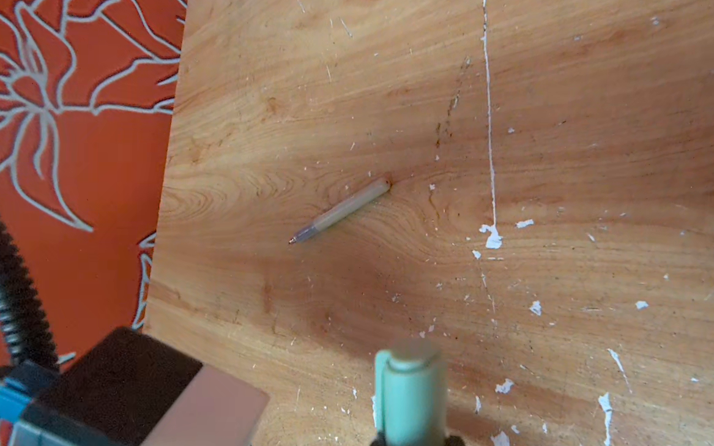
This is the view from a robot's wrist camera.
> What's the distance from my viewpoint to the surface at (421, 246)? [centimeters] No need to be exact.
I'd say 27 centimeters.
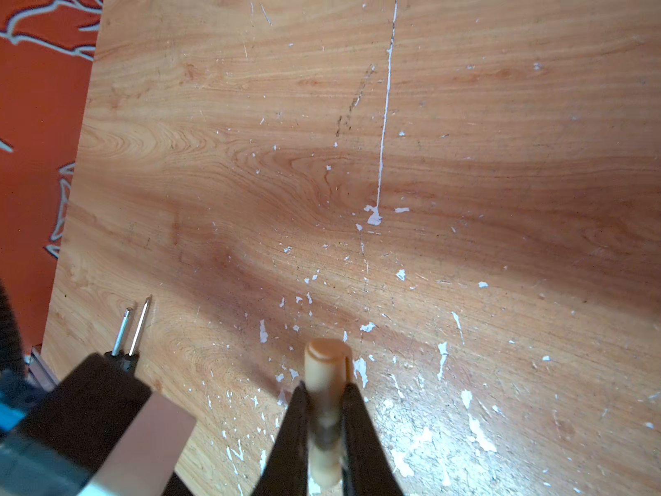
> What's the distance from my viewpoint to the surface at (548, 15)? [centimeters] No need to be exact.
I'd say 16 centimeters.
